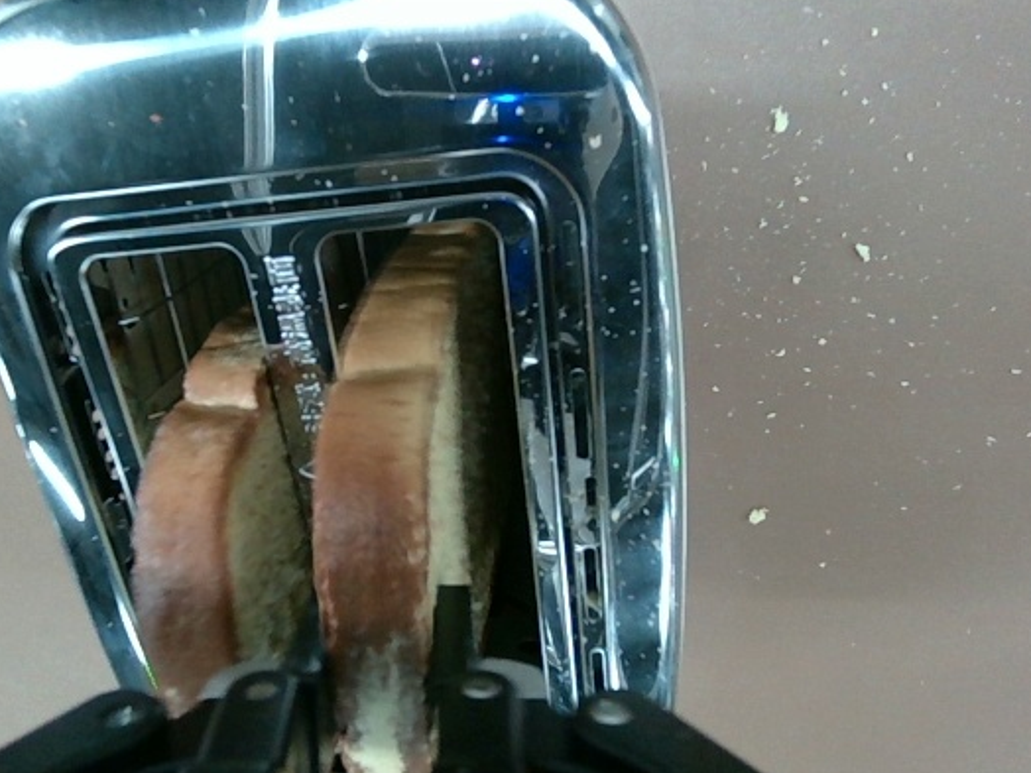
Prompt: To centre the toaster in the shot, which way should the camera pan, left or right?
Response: left

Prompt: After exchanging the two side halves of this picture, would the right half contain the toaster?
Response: yes

